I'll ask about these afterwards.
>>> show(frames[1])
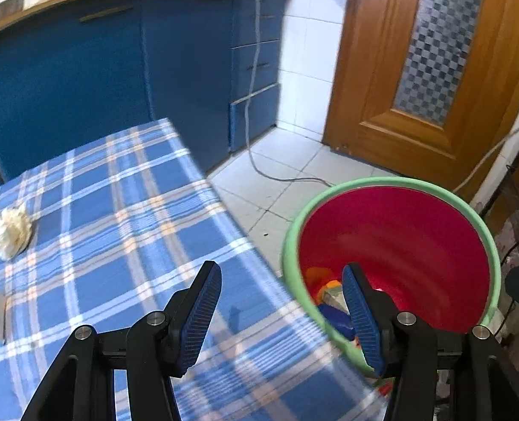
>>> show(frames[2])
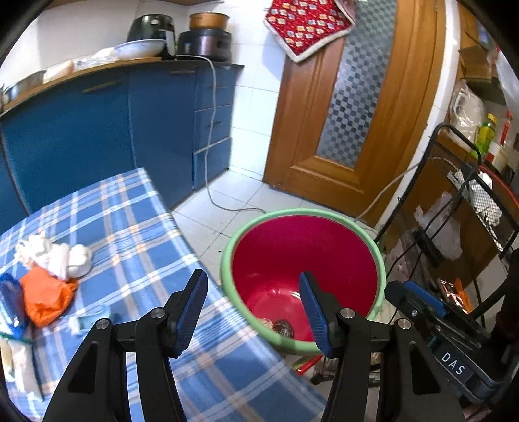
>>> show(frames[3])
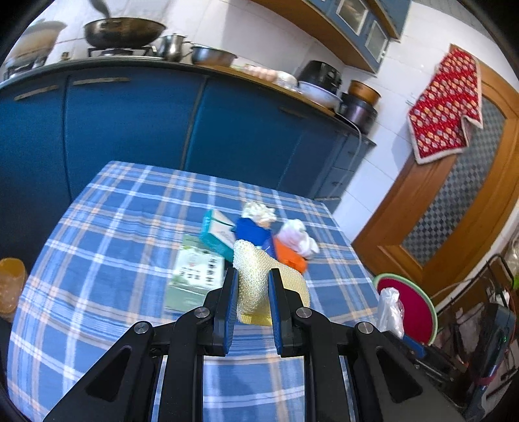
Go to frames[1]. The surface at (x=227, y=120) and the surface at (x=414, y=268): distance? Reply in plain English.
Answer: Just about 93.1 centimeters.
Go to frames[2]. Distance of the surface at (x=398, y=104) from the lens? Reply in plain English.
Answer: That's 72.7 centimeters.
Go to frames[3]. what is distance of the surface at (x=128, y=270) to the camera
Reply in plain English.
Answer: The depth is 20.6 centimeters.
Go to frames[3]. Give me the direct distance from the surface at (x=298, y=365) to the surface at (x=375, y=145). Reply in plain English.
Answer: It comes to 147.6 centimeters.
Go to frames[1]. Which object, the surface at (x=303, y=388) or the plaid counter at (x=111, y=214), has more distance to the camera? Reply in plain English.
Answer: The plaid counter at (x=111, y=214) is the more distant one.
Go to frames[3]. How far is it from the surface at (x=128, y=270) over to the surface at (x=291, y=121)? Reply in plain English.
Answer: ~73.5 centimeters
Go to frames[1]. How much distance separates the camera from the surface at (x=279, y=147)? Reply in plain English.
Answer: About 131.4 centimeters.
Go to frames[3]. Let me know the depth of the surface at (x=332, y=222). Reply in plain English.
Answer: 47.9 centimeters, roughly.
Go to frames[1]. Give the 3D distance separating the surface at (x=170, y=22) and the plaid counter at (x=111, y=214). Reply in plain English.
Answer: It comes to 64.8 centimeters.
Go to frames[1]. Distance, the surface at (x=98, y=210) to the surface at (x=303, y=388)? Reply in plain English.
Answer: I'd say 24.3 centimeters.
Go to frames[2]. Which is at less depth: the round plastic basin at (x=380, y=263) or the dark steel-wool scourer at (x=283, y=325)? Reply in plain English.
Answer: The round plastic basin, by the look of it.
